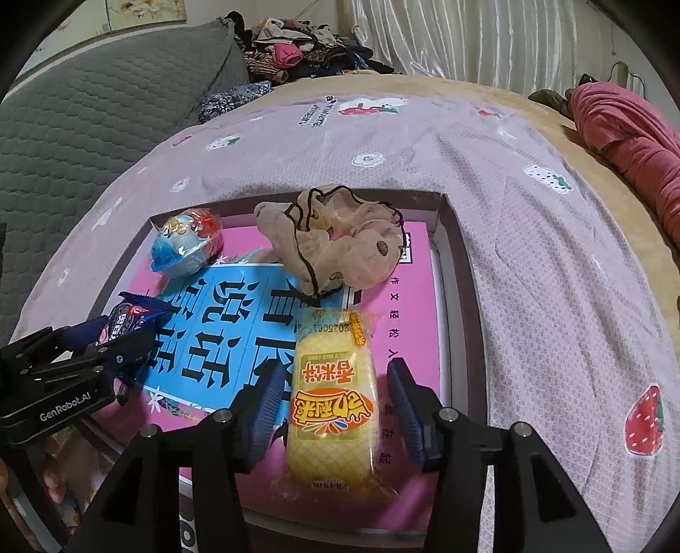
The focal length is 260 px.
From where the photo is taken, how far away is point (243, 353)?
0.508ft

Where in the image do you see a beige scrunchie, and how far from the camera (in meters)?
(340, 251), 0.136 meters

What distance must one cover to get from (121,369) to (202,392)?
0.235 ft

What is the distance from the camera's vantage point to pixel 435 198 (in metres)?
0.180

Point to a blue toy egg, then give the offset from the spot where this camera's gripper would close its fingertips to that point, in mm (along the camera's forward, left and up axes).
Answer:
(187,247), offset (46, 117, 75)

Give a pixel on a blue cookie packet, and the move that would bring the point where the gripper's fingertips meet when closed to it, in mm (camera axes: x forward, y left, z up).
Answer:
(128,319), offset (25, 164, 19)

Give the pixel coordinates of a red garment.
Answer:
[629,136]

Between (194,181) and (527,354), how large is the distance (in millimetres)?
418

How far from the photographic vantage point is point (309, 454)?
9.3cm

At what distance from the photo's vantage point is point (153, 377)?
0.494 ft

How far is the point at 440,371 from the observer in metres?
0.132

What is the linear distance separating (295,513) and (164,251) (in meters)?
0.198

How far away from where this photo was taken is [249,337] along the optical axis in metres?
0.161

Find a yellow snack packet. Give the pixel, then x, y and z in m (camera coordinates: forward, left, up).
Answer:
(334, 404), at (0.105, 0.001, -0.046)

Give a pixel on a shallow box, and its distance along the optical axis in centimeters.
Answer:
(457, 272), 15.2 centimeters

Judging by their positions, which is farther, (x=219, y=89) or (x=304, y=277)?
(x=219, y=89)

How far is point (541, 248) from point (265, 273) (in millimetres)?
228

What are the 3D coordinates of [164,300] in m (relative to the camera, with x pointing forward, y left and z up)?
(0.193, 0.152, -0.003)

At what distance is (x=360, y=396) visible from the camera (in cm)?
10.6

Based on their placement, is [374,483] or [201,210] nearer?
[374,483]

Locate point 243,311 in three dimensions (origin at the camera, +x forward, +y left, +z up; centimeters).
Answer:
(17.4, 6.6, -0.9)

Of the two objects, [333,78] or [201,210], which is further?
[333,78]

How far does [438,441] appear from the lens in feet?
0.223
